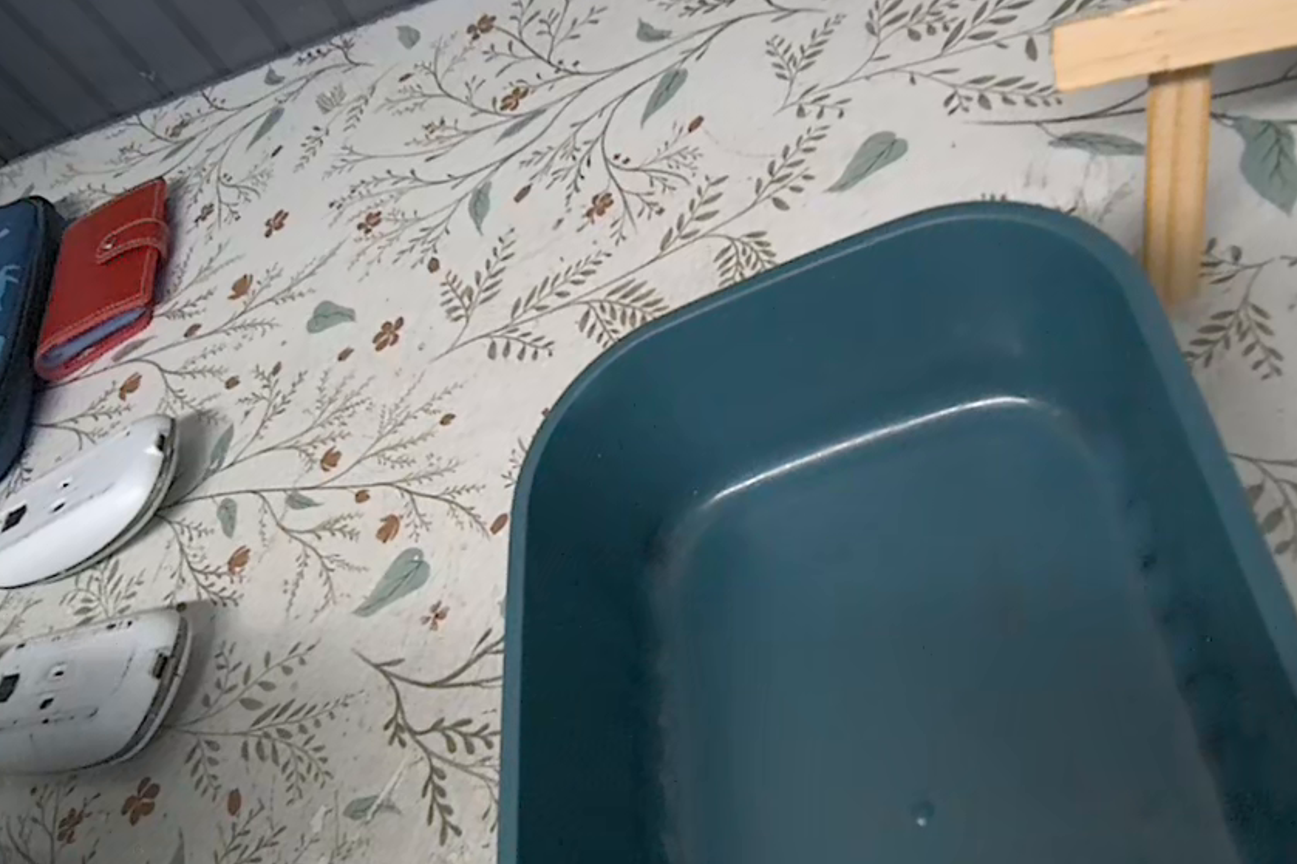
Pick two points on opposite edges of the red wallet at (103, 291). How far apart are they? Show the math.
Real size ≈ 10.6 cm
Opposite edges: (86, 367), (127, 191)
Size in pixels = sqrt((127 - 86)^2 + (367 - 191)^2) = 181 px
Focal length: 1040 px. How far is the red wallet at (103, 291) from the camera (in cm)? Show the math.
Depth = focal length * real size / size in pixels = 1040 * 10.6 / 181 = 60.9 cm
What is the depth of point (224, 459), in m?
0.471
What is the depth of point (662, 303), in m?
0.396
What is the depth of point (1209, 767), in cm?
23.3
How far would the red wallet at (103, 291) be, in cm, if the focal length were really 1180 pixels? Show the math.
Depth = focal length * real size / size in pixels = 1180 * 10.6 / 181 = 69.1 cm
